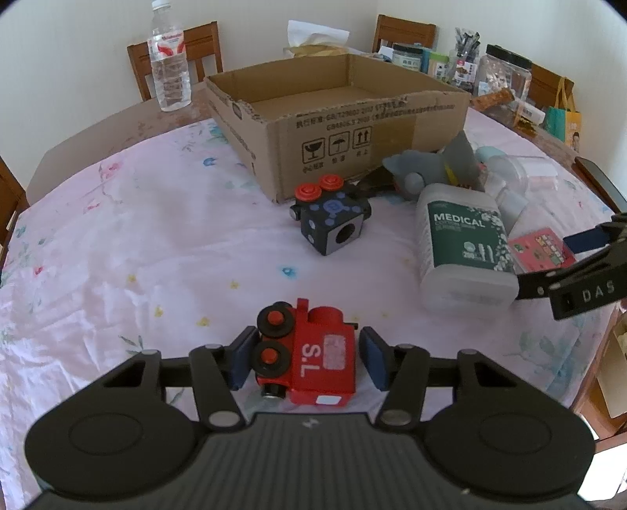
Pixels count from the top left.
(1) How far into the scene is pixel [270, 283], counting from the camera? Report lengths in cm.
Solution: 18.6
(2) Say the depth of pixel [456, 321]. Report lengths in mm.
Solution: 165
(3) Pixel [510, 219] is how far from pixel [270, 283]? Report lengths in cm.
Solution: 18.8
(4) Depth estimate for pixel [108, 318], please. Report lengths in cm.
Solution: 16.2
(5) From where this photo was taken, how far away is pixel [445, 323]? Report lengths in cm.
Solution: 16.4
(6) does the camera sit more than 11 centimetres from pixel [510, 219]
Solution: yes
